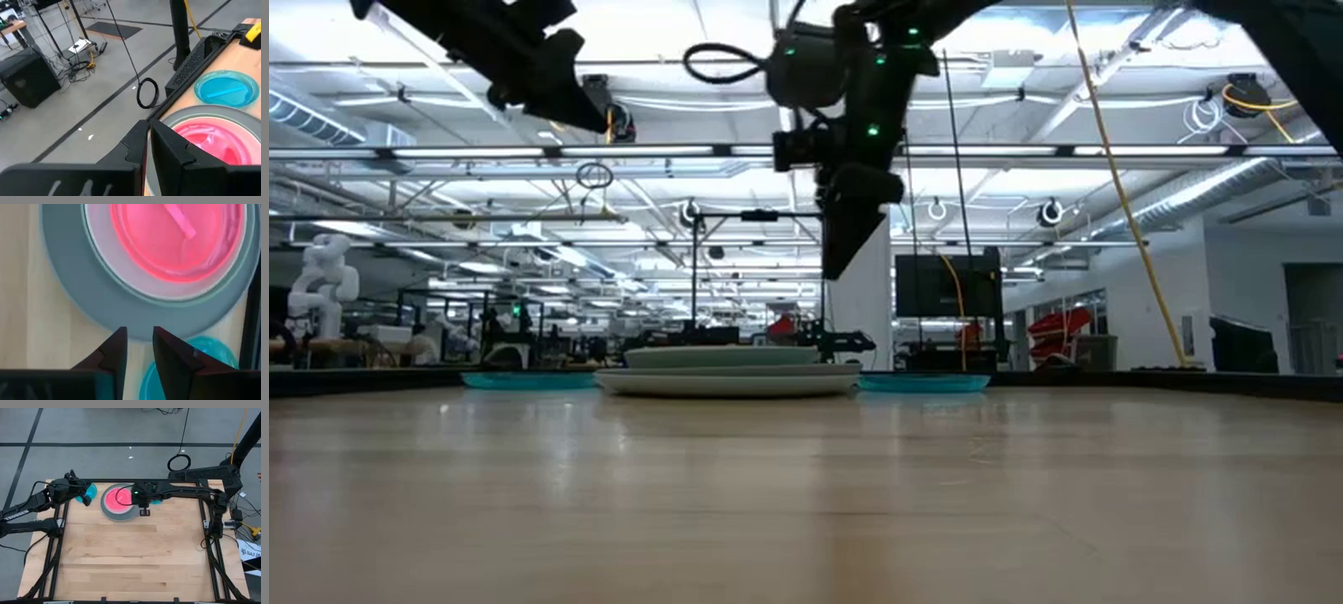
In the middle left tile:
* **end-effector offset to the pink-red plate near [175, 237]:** 5.1 cm right, 5.6 cm up, 11.7 cm forward
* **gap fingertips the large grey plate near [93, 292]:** 9.7 cm
